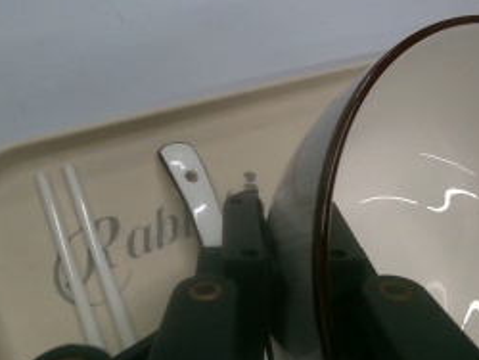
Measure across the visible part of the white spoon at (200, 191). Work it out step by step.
Real size ≈ 1.4 cm
Endpoints: (184, 199), (212, 186)
Size in pixels = sqrt((212 - 184)^2 + (199 - 186)^2) = 31 px
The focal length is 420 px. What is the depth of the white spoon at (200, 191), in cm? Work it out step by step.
Distance = focal length * real size / size in pixels = 420 * 1.4 / 31 = 19.0 cm
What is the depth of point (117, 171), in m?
0.17
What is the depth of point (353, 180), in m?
0.14
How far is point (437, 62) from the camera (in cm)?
11.0
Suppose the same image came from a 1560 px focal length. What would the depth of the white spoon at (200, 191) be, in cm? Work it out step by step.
Distance = focal length * real size / size in pixels = 1560 * 1.4 / 31 = 70.5 cm
